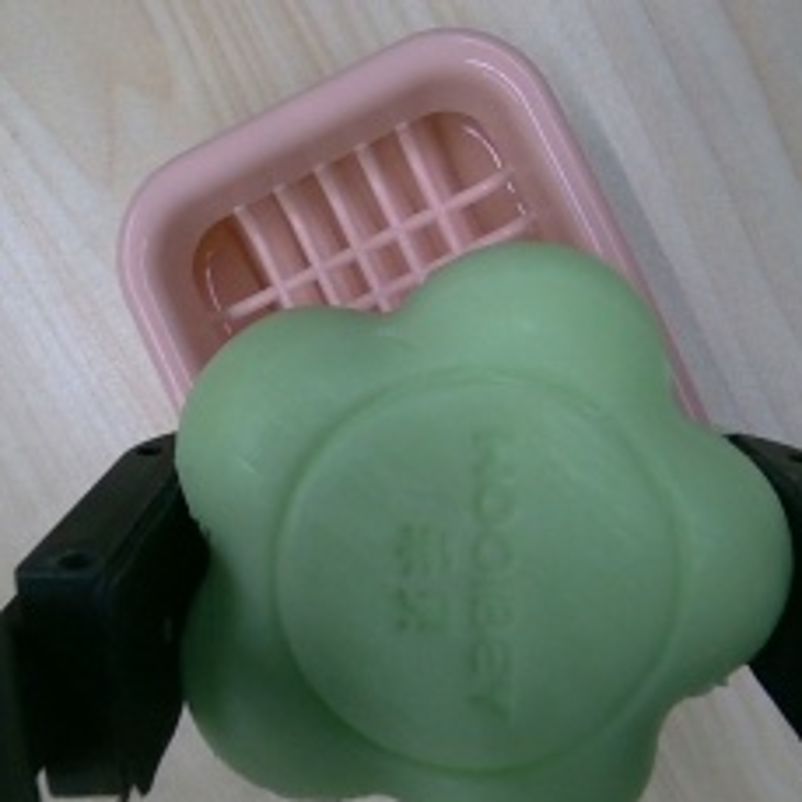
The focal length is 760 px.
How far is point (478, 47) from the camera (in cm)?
13.2
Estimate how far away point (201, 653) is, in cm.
7.7
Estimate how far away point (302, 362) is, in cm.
7.1
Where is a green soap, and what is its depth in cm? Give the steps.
Pixel: (499, 576)
Opposite edges: (211, 541), (786, 541)
Size in pixels = 786 - 211 = 575 px
Real size ~ 5.6 cm
Distance = focal length * real size / size in pixels = 760 * 5.6 / 575 = 7.4 cm
